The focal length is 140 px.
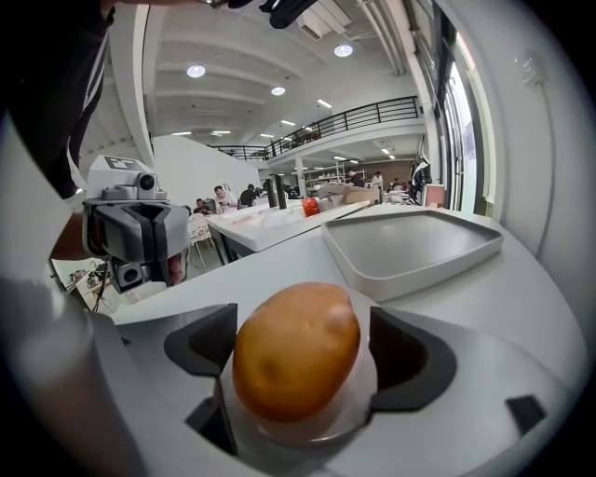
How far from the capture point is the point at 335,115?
4.001 meters

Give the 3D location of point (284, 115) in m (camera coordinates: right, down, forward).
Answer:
(-0.645, -4.851, 4.561)

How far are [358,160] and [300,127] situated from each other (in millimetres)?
2976

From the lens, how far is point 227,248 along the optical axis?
2.155 feet

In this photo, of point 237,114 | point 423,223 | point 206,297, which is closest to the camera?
point 206,297

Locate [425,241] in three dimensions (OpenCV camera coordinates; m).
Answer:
(0.250, 0.009, 0.228)

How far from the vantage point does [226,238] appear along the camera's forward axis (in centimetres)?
61.8

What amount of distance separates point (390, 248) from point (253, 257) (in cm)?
28.1

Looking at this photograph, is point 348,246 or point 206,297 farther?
point 348,246

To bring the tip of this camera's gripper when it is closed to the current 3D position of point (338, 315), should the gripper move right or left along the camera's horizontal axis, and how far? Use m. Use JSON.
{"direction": "right", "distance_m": 0.026}

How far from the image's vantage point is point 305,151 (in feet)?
17.072

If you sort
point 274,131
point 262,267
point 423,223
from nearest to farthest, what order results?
point 262,267 < point 423,223 < point 274,131

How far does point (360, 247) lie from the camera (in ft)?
0.840

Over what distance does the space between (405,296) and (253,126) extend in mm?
7215

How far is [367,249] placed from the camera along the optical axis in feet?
0.810

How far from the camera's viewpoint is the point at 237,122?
4.779 metres

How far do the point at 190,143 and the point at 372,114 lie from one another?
5864 millimetres

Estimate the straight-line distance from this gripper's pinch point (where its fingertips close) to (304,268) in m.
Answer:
0.135

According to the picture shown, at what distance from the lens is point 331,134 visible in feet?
14.284

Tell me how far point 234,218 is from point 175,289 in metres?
0.538

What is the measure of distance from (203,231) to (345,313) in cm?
349.8

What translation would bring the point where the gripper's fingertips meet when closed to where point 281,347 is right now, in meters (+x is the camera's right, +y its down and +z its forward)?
(-0.001, -0.006, -0.055)

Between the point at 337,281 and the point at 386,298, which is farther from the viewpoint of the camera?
the point at 337,281

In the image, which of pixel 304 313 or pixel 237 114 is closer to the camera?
pixel 304 313

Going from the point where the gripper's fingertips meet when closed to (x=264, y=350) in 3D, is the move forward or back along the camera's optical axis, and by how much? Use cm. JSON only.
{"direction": "back", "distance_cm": 5.5}

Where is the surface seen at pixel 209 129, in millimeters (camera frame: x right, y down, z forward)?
(-3856, -4579, 4490)

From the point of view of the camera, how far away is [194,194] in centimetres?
346.3
